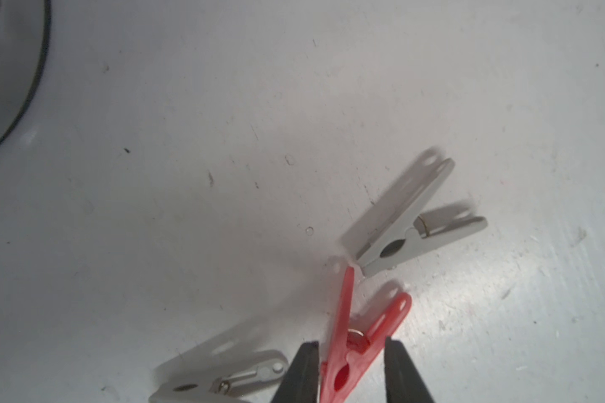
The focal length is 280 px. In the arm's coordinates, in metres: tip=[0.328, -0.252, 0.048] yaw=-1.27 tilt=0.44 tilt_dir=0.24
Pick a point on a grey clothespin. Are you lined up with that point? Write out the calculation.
Grey clothespin: pixel (411, 232)
Where the gripper would land: (328, 296)
Error right in the image ≈ 0.038 m
Error up in the image ≈ 0.027 m
Image right, in the arm's axes = (cos(yaw), sin(yaw)) = (cos(-1.27), sin(-1.27)) = (0.296, -0.955)
Image up, in the arm's axes = (-sin(yaw), cos(yaw)) = (0.955, 0.296)
Move = error right * image right + error up * image up = 0.038 * (0.296, -0.955) + 0.027 * (0.955, 0.296) = (0.037, -0.028) m
Goal = tip + move = (0.328, -0.252) + (0.037, -0.028) = (0.365, -0.280) m
Distance to move = sqrt(0.037^2 + (-0.028)^2) = 0.046 m
Lined up (within 0.02 m)? 0.046 >= 0.02, so no
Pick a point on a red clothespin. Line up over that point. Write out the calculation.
Red clothespin: pixel (354, 349)
Where the gripper would land: (328, 296)
Error right in the image ≈ 0.011 m
Error up in the image ≈ -0.020 m
Image right, in the arm's axes = (cos(yaw), sin(yaw)) = (cos(-1.27), sin(-1.27)) = (0.296, -0.955)
Image up, in the arm's axes = (-sin(yaw), cos(yaw)) = (0.955, 0.296)
Move = error right * image right + error up * image up = 0.011 * (0.296, -0.955) + (-0.020) * (0.955, 0.296) = (-0.016, -0.016) m
Goal = tip + move = (0.328, -0.252) + (-0.016, -0.016) = (0.312, -0.268) m
Distance to move = sqrt((-0.016)^2 + (-0.016)^2) = 0.023 m
Already lined up (within 0.02 m)? 0.023 >= 0.02, so no
